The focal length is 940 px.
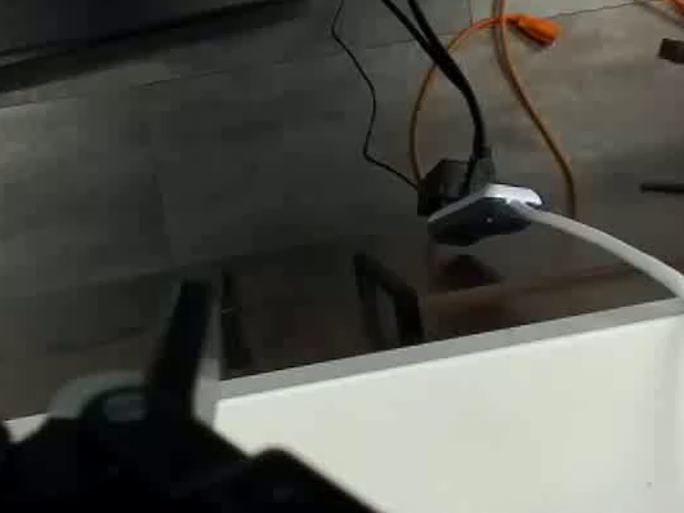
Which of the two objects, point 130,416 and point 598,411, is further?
point 598,411

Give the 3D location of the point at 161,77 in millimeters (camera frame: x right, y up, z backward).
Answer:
(-245, 242, -1257)

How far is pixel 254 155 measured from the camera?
50.36 inches

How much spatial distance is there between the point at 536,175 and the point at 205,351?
128.8 centimetres

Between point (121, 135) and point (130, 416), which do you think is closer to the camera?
point (130, 416)

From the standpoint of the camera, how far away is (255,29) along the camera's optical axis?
4.160 ft

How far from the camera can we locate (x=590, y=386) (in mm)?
458

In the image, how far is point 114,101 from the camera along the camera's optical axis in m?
1.252

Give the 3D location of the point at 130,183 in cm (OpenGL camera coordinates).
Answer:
(-28.7, 9.9, -126.2)

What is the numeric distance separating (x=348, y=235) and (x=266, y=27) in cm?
30.5

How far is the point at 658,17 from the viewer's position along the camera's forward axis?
1380mm

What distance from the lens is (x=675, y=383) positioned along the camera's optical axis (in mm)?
463

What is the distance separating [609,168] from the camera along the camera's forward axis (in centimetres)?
138.9

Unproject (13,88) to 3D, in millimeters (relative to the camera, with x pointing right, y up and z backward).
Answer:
(-441, 225, -1234)

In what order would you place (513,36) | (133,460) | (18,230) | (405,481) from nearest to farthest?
(133,460), (405,481), (18,230), (513,36)

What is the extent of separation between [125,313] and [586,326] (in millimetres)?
906

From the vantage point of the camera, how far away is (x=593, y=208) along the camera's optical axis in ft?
4.275

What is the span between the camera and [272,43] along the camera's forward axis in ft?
4.172

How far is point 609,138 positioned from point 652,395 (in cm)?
98.4

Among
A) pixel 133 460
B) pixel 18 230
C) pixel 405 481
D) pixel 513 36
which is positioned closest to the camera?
pixel 133 460

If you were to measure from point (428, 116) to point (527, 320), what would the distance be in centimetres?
82.0

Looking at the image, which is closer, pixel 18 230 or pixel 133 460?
pixel 133 460

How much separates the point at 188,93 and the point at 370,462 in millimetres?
902
